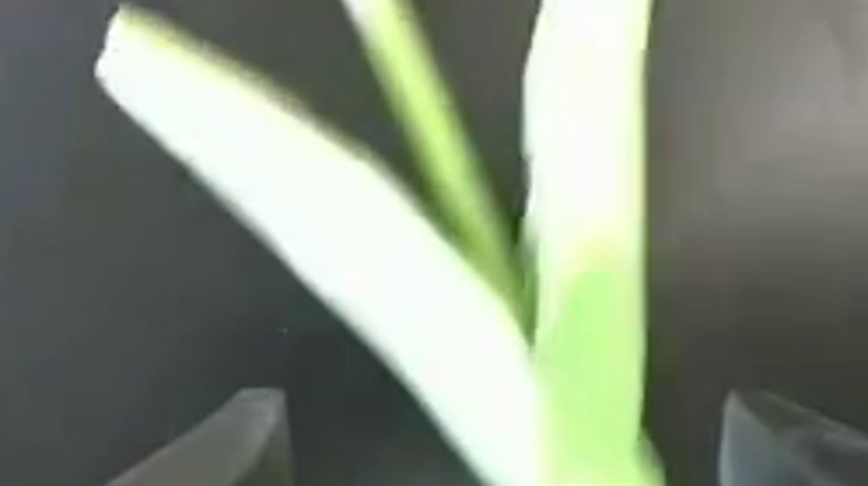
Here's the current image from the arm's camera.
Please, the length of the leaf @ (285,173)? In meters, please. End to end, the leaf @ (285,173) spans about 0.079 m.
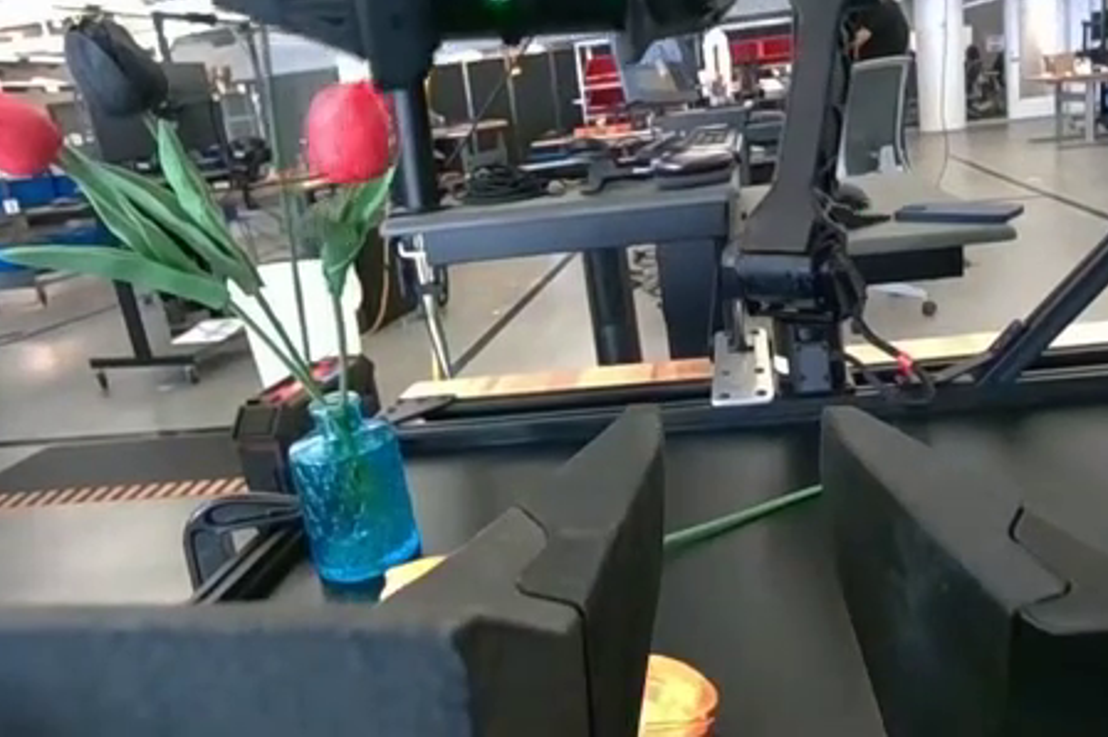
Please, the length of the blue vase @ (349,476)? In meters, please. End to end, the blue vase @ (349,476) spans about 0.114 m.
